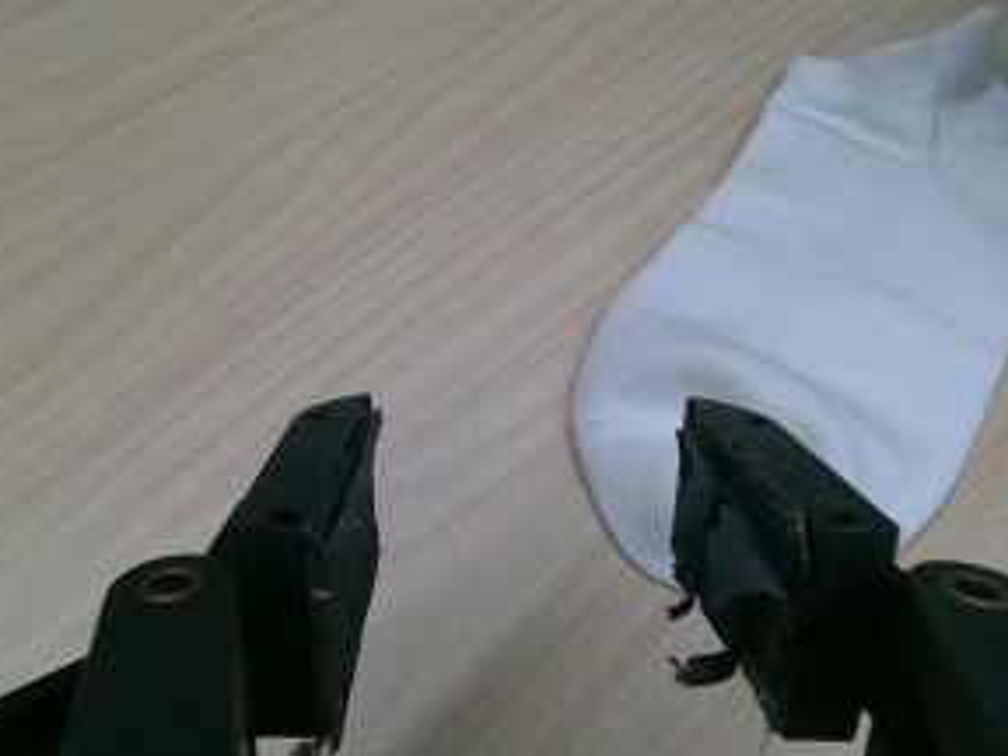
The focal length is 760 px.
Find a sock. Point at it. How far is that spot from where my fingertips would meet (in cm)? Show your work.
Where the fingertips would meet: at (530, 470), depth ~ 11.4 cm
Sock: at (824, 306), depth ~ 18.9 cm
Ahead = object depth - fingertip depth = 18.9 - 11.4 = 7.5 cm
Right of the fingertips ~ 8.0 cm
Down from the fingertips ~ -3.6 cm
Straight-line distance = sqrt(ahead**2 + right**2 + down**2) = sqrt(7.5**2 + 8.0**2 + (-3.6)**2) = 11.5 cm
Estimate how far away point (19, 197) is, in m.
0.212
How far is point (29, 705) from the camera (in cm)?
6.7
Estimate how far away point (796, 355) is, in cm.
18.2
